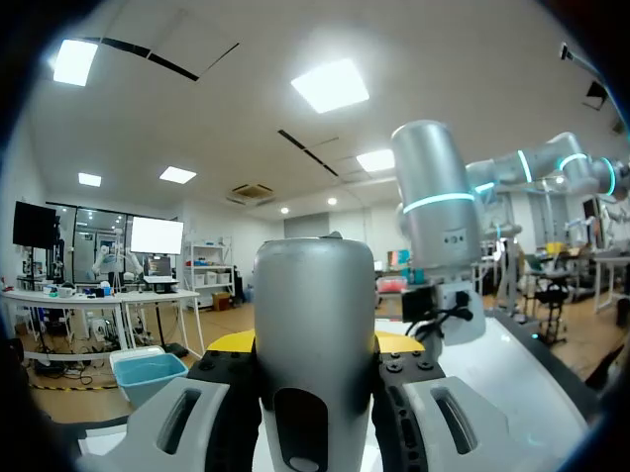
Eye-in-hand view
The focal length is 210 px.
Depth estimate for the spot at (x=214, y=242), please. 4.83 m
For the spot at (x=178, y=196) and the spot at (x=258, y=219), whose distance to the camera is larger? the spot at (x=258, y=219)
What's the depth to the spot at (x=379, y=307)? 4.04 m
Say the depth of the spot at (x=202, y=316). 3.52 m
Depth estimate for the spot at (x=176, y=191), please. 3.79 m
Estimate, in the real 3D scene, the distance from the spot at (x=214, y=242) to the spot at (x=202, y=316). 1.94 m
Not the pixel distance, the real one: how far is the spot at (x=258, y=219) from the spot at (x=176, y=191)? 2.66 m
